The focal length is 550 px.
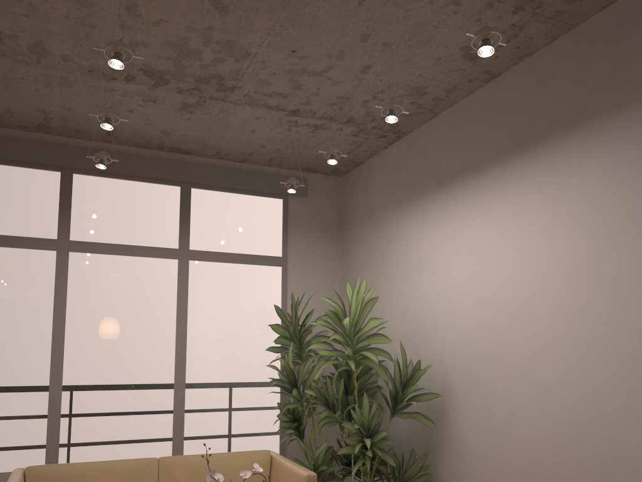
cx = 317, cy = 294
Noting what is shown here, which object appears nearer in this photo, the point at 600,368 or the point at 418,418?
the point at 600,368

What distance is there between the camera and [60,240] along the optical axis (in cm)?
472

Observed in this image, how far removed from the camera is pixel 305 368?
4677 mm

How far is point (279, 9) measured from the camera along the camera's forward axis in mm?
2988

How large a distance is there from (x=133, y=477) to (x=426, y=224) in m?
2.83

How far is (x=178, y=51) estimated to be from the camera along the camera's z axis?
341 centimetres

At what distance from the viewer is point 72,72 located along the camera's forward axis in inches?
145

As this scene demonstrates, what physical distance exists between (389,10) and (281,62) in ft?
2.71

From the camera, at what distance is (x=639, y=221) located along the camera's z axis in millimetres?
2720

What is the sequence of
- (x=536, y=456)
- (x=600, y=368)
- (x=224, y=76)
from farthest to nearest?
(x=224, y=76), (x=536, y=456), (x=600, y=368)

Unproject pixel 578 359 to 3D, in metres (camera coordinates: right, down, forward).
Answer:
(1.42, 0.35, 3.01)

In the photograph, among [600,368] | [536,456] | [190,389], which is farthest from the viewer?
[190,389]

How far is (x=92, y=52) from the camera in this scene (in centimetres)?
344

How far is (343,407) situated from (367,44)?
2.59 metres

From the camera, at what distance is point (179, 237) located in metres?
5.13

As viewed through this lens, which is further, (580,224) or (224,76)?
(224,76)

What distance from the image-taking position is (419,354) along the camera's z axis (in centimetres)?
440

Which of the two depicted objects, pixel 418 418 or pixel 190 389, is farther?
pixel 190 389

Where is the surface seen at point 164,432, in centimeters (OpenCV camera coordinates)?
(-136, 123, 493)

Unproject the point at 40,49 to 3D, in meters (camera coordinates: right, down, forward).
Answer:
(-1.70, -1.51, 3.40)

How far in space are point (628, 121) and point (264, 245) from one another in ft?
11.2

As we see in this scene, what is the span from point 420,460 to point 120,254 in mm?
3070

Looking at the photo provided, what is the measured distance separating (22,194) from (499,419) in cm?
414
